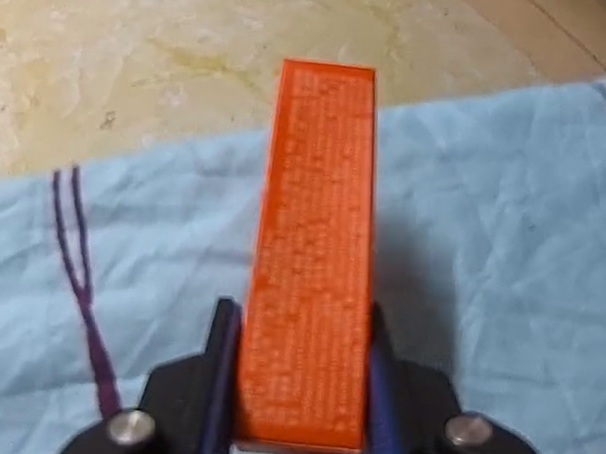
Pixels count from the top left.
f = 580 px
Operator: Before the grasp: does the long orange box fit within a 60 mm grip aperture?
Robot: yes
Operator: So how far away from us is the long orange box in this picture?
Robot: approx. 113 mm
